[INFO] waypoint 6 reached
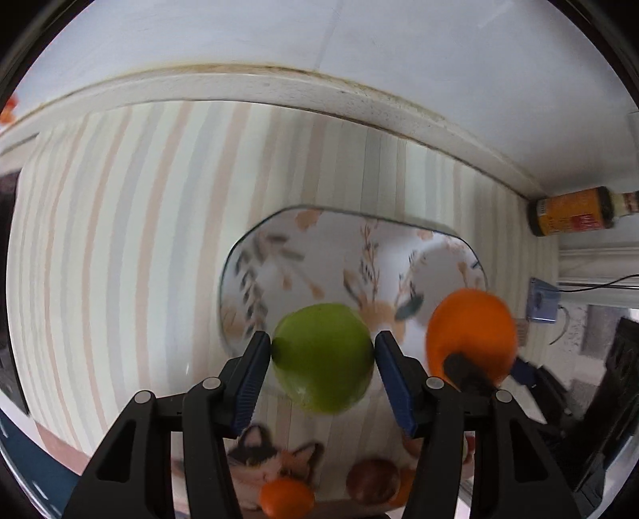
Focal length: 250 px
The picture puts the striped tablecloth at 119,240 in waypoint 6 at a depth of 6.8 in.
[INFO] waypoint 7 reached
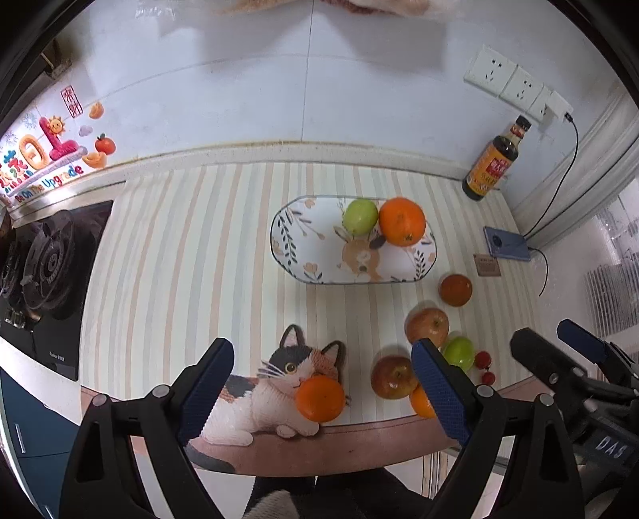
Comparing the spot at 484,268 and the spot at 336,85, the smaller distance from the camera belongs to the spot at 336,85.
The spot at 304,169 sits 18.0 in from the camera.
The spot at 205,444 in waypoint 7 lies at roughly 10.2 in from the camera.
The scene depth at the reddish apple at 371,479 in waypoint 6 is 7.6 in.
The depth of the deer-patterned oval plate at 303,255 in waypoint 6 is 8.1 in.
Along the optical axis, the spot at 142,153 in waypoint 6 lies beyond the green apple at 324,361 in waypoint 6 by 2.9 in.
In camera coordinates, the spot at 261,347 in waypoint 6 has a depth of 3.9 in.
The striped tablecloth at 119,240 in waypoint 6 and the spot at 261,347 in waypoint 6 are 7.5 in apart.
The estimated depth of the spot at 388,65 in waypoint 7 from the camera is 10.7 in.
